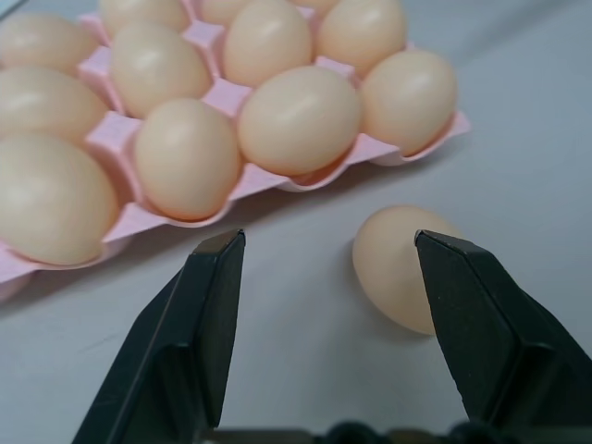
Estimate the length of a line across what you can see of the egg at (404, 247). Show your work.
Physical size ≈ 3.9 cm
Edges: (386, 316), (416, 207)
Apparent size = √((416 - 386)² + (316 - 207)²) = 113 px
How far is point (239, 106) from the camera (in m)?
0.142
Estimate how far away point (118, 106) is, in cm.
14.7
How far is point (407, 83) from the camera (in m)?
0.136
